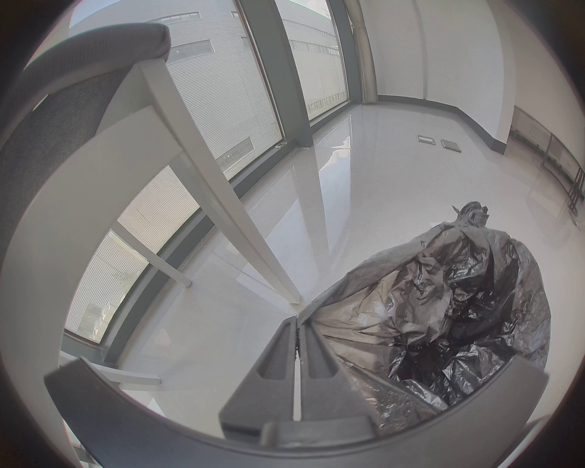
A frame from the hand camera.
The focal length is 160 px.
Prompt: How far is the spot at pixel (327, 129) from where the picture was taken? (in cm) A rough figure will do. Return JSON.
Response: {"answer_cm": 101}

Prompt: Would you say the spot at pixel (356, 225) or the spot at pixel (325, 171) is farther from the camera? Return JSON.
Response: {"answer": "spot at pixel (325, 171)"}

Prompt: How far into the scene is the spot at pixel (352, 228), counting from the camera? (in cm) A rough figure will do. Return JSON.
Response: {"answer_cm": 44}

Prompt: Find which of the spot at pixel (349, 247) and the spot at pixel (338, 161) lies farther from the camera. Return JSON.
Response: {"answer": "spot at pixel (338, 161)"}

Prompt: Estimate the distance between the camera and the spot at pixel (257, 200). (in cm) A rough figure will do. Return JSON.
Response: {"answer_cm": 64}

